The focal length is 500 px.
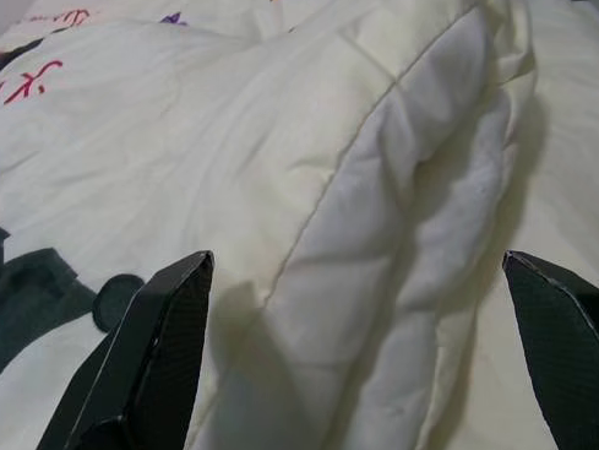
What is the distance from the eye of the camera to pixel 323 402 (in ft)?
0.449

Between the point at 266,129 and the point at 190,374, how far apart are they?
9.9cm

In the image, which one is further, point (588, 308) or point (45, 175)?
point (45, 175)

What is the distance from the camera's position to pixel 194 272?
10.2 centimetres

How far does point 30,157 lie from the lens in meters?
0.302

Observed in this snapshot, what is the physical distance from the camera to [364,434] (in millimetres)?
145

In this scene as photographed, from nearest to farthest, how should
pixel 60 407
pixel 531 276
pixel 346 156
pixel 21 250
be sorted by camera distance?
1. pixel 60 407
2. pixel 531 276
3. pixel 346 156
4. pixel 21 250

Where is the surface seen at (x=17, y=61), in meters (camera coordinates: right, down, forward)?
(-0.219, -0.127, 0.389)

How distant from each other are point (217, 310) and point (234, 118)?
8.2 centimetres

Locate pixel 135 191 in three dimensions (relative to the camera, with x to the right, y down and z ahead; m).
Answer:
(-0.075, -0.015, 0.229)

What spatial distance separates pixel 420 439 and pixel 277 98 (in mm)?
123

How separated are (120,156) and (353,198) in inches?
6.17

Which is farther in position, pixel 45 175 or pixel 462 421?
pixel 45 175

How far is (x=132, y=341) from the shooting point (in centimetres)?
7.9

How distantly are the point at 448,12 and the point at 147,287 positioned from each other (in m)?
0.158

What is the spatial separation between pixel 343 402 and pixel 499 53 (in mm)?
171

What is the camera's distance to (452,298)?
0.625ft

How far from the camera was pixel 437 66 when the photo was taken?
0.179 m

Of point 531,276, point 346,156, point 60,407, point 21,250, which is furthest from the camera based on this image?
point 21,250

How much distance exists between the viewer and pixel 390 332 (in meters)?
0.160

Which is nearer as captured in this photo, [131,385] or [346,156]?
[131,385]

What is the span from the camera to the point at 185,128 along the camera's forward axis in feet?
0.793

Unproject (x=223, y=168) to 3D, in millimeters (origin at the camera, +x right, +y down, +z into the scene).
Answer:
(-26, -20, 171)
